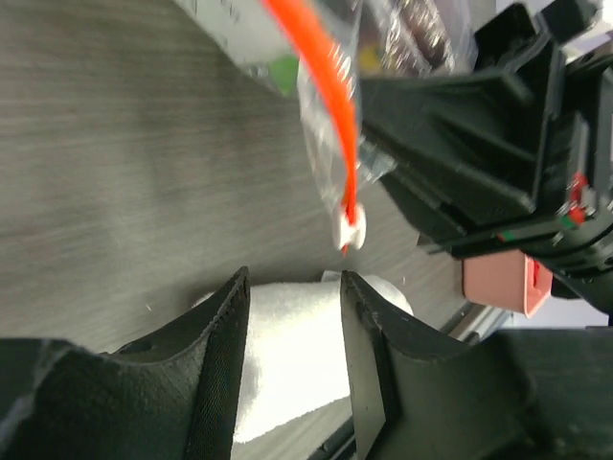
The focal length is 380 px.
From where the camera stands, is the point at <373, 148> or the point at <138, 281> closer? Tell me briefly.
The nearer one is the point at <373, 148>.
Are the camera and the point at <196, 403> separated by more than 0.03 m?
yes
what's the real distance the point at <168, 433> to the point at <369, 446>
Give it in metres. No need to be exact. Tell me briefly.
0.05 m
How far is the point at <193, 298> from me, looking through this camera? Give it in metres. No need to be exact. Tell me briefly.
Depth: 0.23 m.
